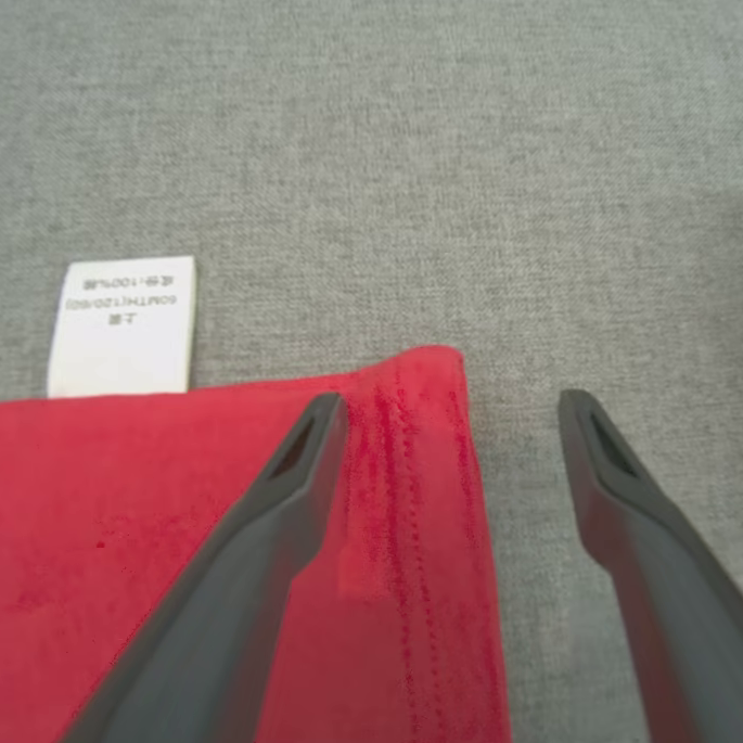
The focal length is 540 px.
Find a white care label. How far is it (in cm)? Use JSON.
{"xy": [124, 323], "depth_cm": 11.3}
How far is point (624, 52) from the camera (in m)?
0.152
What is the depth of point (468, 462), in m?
0.110
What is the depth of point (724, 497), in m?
0.119
